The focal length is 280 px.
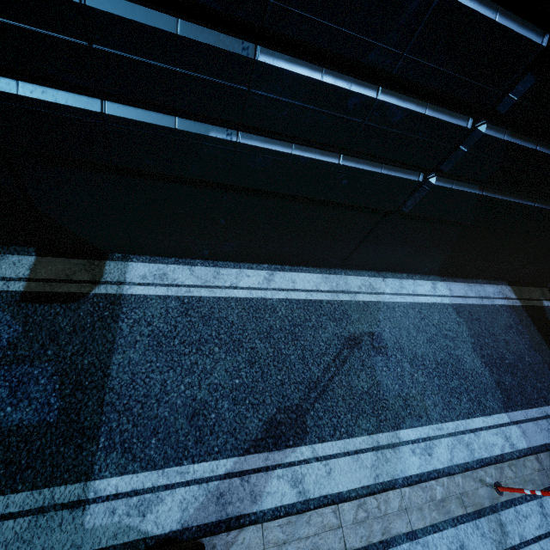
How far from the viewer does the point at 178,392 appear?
4.52m

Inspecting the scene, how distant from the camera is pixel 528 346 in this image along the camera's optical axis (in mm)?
7816

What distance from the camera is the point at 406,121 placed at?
141 inches

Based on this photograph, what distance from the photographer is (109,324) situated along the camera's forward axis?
473 centimetres

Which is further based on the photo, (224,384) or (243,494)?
(224,384)

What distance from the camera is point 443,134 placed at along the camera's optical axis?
3.82 metres

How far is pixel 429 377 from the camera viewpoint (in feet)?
20.4

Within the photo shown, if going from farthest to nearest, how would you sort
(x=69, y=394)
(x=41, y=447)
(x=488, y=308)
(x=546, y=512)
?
(x=488, y=308) → (x=546, y=512) → (x=69, y=394) → (x=41, y=447)

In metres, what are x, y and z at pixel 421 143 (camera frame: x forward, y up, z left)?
(3.91, 1.86, -2.08)

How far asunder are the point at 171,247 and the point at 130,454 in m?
3.47

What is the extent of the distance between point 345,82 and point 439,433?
644 centimetres

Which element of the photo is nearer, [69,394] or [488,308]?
[69,394]

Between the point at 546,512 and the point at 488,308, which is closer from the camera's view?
the point at 546,512

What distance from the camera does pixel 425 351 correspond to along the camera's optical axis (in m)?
6.57

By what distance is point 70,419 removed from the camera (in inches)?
154

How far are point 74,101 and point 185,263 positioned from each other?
331 centimetres

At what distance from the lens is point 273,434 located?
182 inches

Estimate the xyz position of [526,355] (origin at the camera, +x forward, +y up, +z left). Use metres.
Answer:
(7.61, -2.22, -6.95)

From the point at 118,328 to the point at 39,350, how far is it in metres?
1.07

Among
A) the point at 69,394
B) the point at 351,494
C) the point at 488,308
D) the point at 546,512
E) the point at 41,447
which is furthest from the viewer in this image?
the point at 488,308

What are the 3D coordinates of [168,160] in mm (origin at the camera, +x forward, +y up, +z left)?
(3621, 1511, 1398)

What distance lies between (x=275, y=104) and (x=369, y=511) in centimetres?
613

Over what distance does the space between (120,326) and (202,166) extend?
10.1ft
